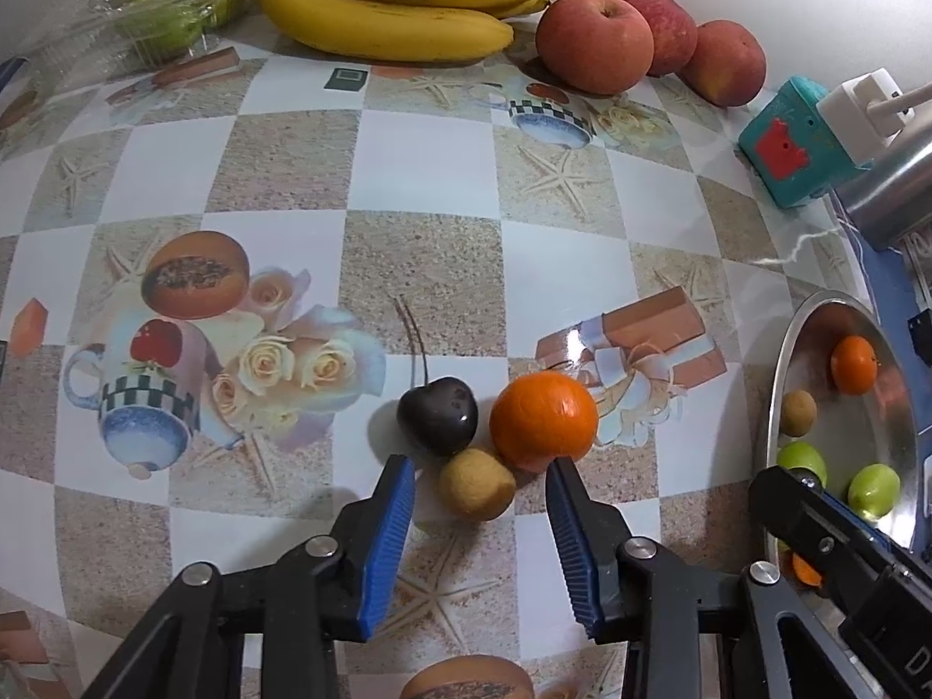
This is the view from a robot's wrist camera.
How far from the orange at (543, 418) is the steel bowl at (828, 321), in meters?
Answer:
about 0.223 m
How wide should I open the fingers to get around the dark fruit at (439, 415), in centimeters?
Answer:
about 2.6 cm
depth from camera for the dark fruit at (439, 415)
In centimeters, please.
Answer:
about 13.8 cm
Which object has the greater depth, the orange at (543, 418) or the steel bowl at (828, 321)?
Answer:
the steel bowl
